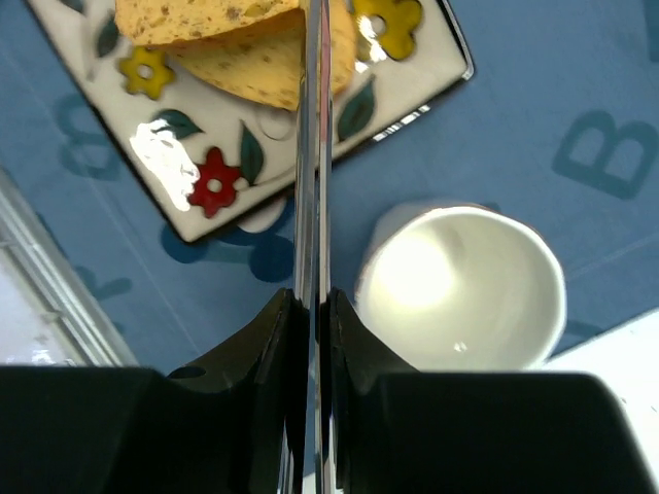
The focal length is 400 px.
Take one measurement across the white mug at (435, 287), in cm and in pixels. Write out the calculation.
True span ~ 8.1 cm
Edges: (356, 287), (564, 287)
Span in the image = 564 - 356 = 208 px
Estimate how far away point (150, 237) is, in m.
0.280
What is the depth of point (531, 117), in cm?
24.6
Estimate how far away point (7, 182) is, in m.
0.282
